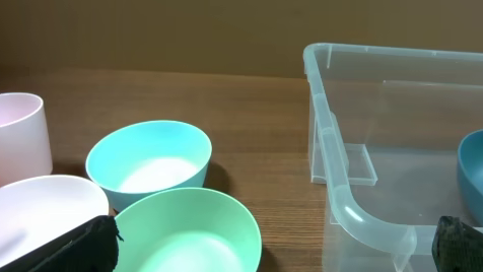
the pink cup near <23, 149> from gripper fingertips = 323 mm
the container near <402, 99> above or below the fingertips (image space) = above
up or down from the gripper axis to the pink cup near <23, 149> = down
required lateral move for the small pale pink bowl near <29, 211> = left
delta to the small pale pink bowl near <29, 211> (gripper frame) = left by 218 mm, down by 130 mm, forward by 149 mm
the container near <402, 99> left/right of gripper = right
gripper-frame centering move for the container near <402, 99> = right by 150 mm, down by 85 mm
